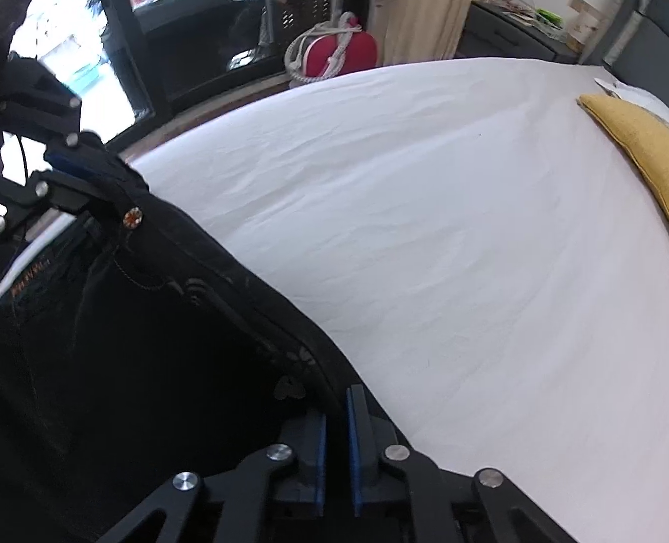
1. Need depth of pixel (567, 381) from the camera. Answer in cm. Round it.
About 16 cm
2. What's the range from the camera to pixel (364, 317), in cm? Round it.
About 18 cm
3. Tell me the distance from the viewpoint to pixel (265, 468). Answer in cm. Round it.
About 7 cm
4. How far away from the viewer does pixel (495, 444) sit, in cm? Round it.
About 15 cm
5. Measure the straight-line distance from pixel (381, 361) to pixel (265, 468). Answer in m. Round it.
About 0.11 m
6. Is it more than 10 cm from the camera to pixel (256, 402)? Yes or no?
Yes
